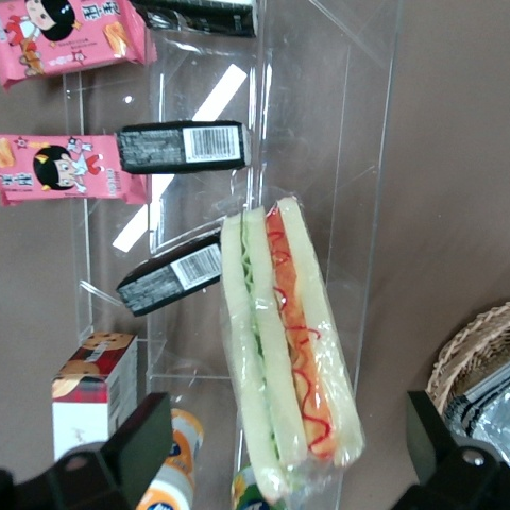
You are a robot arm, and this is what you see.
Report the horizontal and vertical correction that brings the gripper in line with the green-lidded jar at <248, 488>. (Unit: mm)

left: 37, down: 115

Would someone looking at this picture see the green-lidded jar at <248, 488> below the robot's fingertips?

yes

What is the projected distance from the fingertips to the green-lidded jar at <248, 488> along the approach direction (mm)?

100

